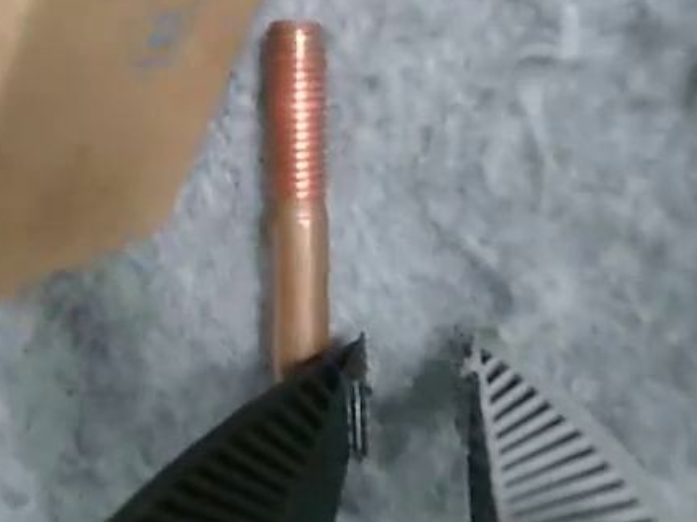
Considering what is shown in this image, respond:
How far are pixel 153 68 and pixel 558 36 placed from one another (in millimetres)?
57

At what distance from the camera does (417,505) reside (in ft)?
0.429

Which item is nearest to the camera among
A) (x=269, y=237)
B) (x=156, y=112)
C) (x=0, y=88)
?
(x=0, y=88)

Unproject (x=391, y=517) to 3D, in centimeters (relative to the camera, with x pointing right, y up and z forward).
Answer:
(0.8, -4.7, 13.3)

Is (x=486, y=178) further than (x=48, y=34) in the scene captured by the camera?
Yes

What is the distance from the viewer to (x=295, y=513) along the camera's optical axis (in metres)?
0.092

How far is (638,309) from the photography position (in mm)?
110

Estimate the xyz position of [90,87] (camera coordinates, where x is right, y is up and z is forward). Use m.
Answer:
(-0.029, 0.020, 0.084)

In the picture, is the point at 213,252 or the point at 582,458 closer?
the point at 582,458

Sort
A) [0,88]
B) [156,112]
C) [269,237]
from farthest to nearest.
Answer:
[269,237] → [156,112] → [0,88]

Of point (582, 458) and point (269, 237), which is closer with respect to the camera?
point (582, 458)

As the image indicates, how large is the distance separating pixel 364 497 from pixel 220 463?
0.045 meters

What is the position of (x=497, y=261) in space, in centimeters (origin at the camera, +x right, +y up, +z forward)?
(2.4, 0.0, 11.4)

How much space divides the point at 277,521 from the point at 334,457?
0.076ft

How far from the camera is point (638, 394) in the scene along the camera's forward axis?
114 mm

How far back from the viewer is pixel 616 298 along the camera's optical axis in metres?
0.110

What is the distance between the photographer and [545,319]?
115 mm

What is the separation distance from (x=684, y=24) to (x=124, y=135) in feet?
0.256

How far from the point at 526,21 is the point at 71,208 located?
0.068m

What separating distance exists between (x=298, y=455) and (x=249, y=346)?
0.035m

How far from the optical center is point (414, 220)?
0.117 m

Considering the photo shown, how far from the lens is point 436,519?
0.131 m

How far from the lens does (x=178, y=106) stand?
0.107 metres
